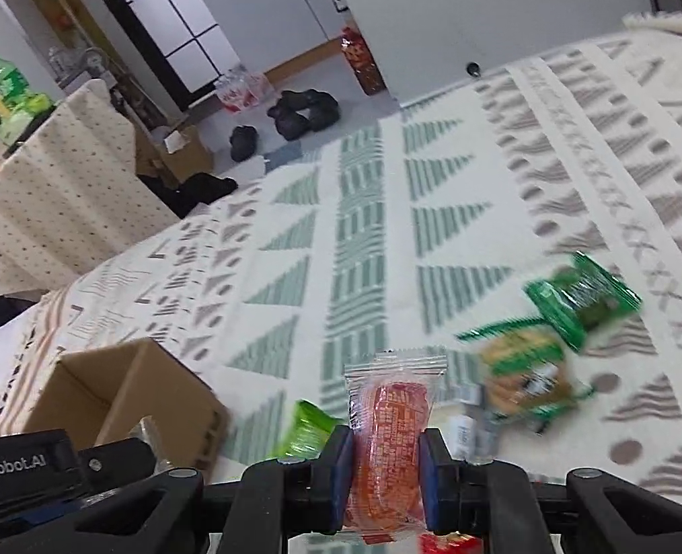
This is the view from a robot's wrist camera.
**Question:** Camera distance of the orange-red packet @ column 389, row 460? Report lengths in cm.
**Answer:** 12.1

